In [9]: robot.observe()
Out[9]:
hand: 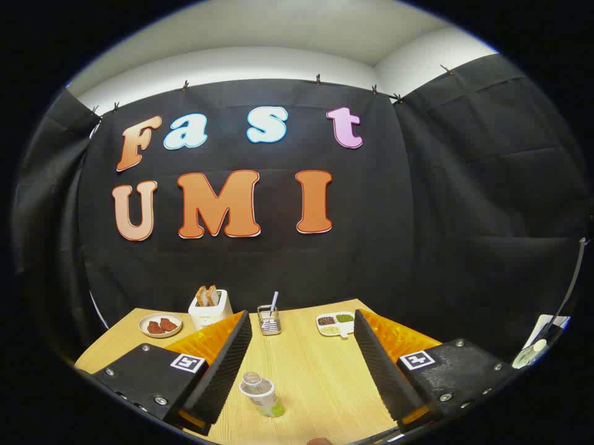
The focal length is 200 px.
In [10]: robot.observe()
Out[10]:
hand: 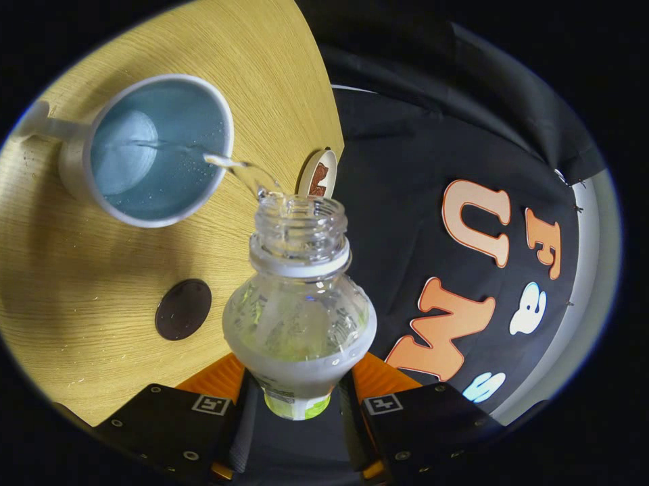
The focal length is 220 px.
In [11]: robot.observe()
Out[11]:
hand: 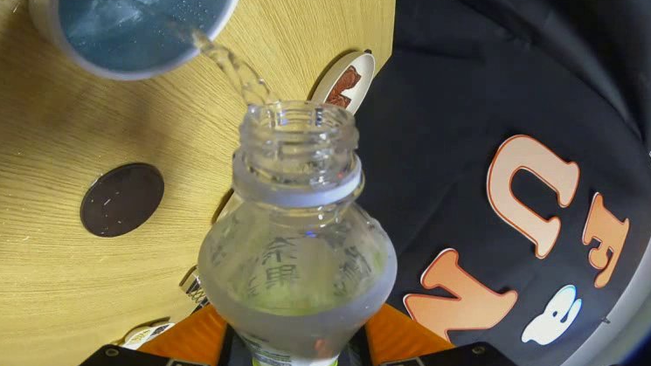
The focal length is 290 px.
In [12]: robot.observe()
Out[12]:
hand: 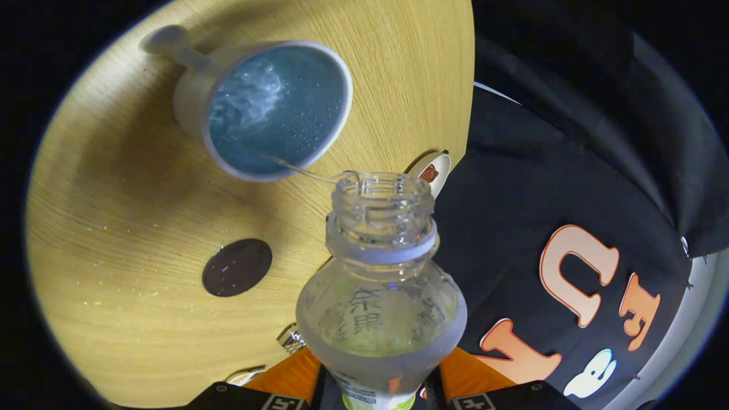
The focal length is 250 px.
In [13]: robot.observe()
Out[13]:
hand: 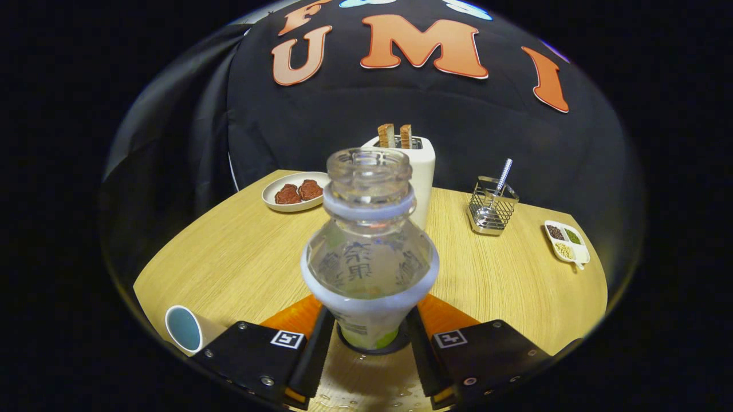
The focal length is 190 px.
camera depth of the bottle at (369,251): 70 millimeters
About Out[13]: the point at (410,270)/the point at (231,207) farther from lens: The point at (231,207)
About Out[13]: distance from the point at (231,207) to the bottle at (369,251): 488 millimeters
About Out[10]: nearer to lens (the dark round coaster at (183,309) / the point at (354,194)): The dark round coaster at (183,309)
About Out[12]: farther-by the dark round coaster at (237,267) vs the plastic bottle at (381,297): 202 millimeters
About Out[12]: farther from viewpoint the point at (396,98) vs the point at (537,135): The point at (537,135)
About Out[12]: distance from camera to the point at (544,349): 409 millimeters
